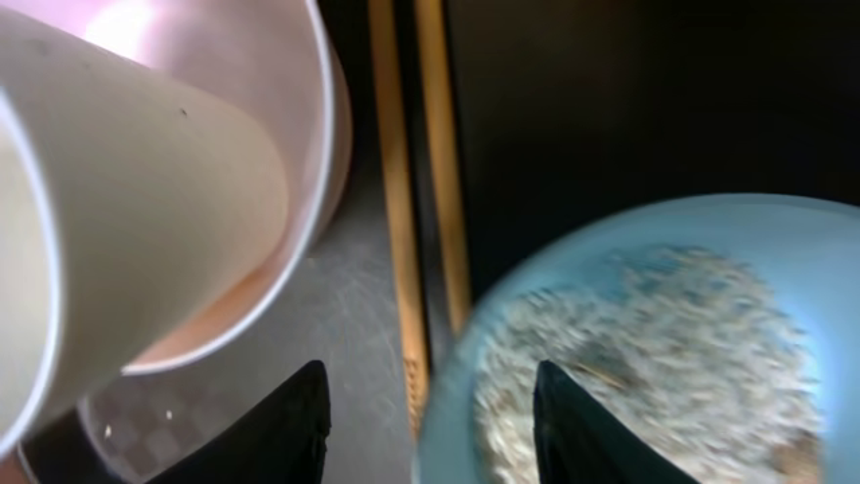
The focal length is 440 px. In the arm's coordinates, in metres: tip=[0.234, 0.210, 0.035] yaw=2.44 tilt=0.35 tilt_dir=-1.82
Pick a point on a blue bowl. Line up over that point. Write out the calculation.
Blue bowl: at (774, 246)
Where the gripper would land: (448, 333)
Gap right in the image ~ 0.089 m
Gap up in the image ~ 0.029 m
Image right, in the arm's axes = (cos(yaw), sin(yaw)) = (cos(2.44), sin(2.44)) = (-0.764, 0.645)
Image up, in the arm's axes = (-sin(yaw), cos(yaw)) = (-0.645, -0.764)
Move = gap right * image right + gap up * image up = 0.089 * (-0.764, 0.645) + 0.029 * (-0.645, -0.764) = (-0.087, 0.035) m
Goal = tip + move = (0.234, 0.210) + (-0.087, 0.035) = (0.147, 0.245) m
Distance to move = sqrt((-0.087)**2 + 0.035**2) = 0.094 m
Lined up before the move (within 0.02 m)? 0.094 >= 0.02, so no
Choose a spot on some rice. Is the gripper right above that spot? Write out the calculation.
Rice: at (673, 336)
Where the gripper would land: (448, 333)
Gap right in the image ~ 0.066 m
Gap up in the image ~ 0.002 m
Image right, in the arm's axes = (cos(yaw), sin(yaw)) = (cos(2.44), sin(2.44)) = (-0.764, 0.645)
Image up, in the arm's axes = (-sin(yaw), cos(yaw)) = (-0.645, -0.764)
Move = gap right * image right + gap up * image up = 0.066 * (-0.764, 0.645) + 0.002 * (-0.645, -0.764) = (-0.052, 0.041) m
Goal = tip + move = (0.234, 0.210) + (-0.052, 0.041) = (0.182, 0.251) m
Distance to move = sqrt((-0.052)**2 + 0.041**2) = 0.066 m
Lined up (within 0.02 m)? 0.066 >= 0.02, so no
